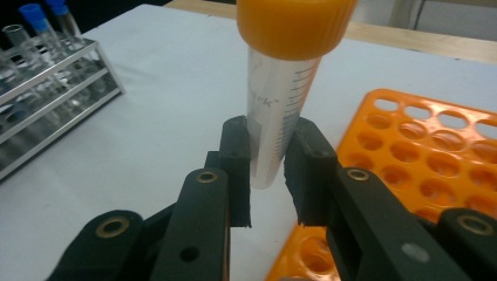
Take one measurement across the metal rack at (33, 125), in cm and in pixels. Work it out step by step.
Actual span ≈ 6.4 cm
Opposite edges: (26, 79), (64, 132)
Span in pixels = √((64 − 26)² + (132 − 79)²) = 65 px
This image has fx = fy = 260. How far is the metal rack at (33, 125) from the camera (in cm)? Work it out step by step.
Depth = focal length × actual span ÷ span in pixels = 260 × 6.4 ÷ 65 = 25.6 cm
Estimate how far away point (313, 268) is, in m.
0.131
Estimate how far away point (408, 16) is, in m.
1.291
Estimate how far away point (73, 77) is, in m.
0.287
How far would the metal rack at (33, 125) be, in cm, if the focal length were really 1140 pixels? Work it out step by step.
Depth = focal length × actual span ÷ span in pixels = 1140 × 6.4 ÷ 65 = 112.2 cm
